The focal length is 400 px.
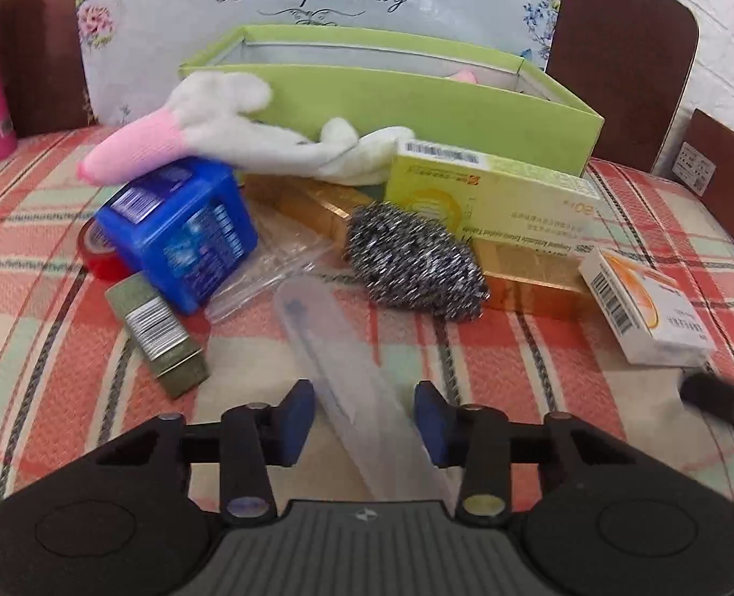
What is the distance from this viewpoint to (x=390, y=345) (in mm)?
184

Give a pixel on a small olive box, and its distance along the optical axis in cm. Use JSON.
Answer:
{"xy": [161, 333], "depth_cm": 14.9}

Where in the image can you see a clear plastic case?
[365,413]

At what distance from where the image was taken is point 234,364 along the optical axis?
16.9 cm

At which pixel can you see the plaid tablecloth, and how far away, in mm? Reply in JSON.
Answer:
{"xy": [37, 252], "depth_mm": 194}

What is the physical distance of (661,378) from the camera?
0.190 metres

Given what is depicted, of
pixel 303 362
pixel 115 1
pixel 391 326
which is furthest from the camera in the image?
pixel 115 1

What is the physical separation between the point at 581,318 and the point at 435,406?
0.476 feet

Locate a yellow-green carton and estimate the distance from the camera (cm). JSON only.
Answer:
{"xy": [489, 198], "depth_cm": 19.5}

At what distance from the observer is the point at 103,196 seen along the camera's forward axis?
237 mm

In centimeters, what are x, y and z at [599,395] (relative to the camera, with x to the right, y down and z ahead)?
(12.0, 5.1, 17.8)

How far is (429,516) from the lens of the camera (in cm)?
5.8

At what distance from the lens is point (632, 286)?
17.6 cm

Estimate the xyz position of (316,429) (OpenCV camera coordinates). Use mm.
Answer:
(-20, 53, 153)

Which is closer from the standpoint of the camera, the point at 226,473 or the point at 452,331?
the point at 226,473

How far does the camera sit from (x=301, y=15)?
0.291 metres

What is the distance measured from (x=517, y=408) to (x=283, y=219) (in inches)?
6.11

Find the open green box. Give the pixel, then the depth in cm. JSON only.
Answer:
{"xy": [424, 107], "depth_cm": 21.5}

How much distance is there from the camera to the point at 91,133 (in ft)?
1.026

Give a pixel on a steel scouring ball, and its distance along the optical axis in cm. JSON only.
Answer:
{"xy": [414, 263], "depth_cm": 17.4}

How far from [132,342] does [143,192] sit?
71 millimetres

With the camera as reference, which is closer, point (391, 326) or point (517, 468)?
point (517, 468)

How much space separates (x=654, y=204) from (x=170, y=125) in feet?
1.409
